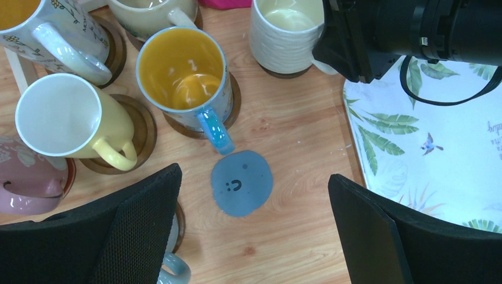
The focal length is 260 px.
Suppose the image is mirrored so that its left and right trade places. Is the yellow mug at pixel (x=74, y=123) then on the left or right side?
A. right
B. left
A. right
A card covers exactly one half of the image, left or right. Which half must it be if the pink mug at pixel (x=37, y=176) is showing?
A. right
B. left
A. right
When laying out callouts, which side of the pink mug at pixel (x=37, y=176), right or left, is nearer the gripper?
A. left
B. right
B. right
